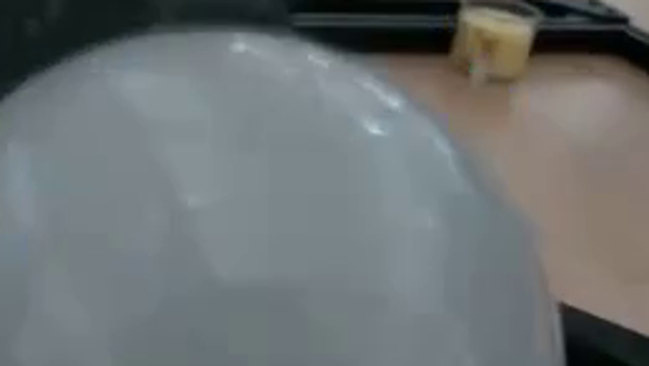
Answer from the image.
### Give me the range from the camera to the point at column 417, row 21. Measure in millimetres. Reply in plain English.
Seen from the camera, the point at column 417, row 21 lies at a depth of 574 millimetres.

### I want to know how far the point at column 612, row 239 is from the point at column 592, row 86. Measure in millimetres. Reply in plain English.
The direct distance between the point at column 612, row 239 and the point at column 592, row 86 works out to 197 millimetres.

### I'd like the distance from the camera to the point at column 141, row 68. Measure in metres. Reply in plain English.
The point at column 141, row 68 sits 0.070 metres from the camera.

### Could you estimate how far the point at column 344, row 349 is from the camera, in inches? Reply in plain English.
In camera coordinates, the point at column 344, row 349 has a depth of 2.5 inches.

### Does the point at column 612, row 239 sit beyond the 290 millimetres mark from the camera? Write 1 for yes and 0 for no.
1

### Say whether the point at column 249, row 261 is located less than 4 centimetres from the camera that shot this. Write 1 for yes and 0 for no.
0

